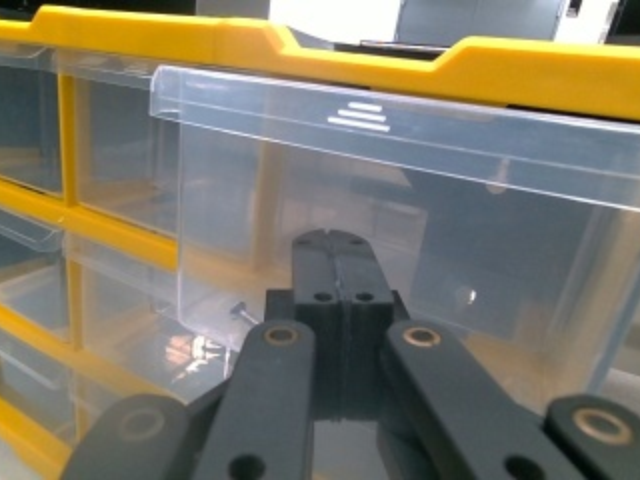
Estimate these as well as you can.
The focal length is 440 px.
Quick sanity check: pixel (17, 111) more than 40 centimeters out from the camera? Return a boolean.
False
